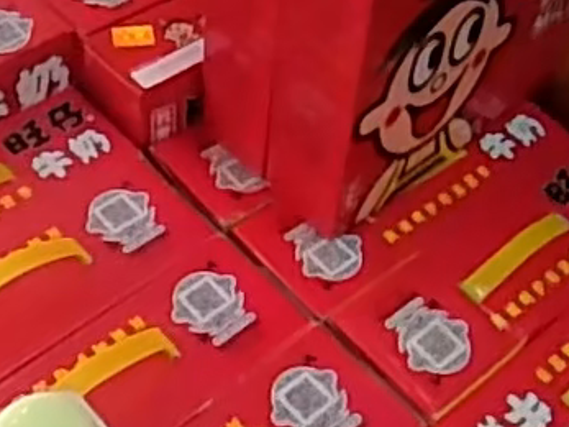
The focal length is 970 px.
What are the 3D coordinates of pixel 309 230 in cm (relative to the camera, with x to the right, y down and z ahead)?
(1.7, 1.1, 66.9)

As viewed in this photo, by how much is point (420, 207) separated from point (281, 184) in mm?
101

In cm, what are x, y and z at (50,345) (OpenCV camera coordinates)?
(-14.3, 8.0, 59.9)

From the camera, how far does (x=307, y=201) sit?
672 millimetres

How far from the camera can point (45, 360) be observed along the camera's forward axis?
59.2cm

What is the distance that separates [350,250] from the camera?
0.662 meters

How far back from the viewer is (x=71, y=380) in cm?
57.1

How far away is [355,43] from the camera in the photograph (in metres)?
0.538

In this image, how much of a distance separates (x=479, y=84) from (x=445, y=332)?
7.11 inches

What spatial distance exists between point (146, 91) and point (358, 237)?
18.0 cm

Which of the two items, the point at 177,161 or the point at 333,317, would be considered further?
the point at 177,161

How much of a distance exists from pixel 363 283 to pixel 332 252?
32 millimetres

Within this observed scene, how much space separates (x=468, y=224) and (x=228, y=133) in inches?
7.11

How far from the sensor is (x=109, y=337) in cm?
60.1

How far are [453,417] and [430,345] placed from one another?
47 millimetres

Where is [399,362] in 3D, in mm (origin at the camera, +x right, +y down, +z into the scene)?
(70, 90, 609)

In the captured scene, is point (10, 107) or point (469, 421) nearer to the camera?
point (469, 421)

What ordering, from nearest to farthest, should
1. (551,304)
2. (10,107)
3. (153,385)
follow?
1. (153,385)
2. (551,304)
3. (10,107)

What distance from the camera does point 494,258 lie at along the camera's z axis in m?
0.665

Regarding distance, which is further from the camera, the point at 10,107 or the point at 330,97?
the point at 10,107

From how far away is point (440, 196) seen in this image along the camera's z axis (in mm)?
699

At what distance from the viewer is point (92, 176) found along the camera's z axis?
0.686 meters

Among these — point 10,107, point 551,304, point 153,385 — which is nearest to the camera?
point 153,385
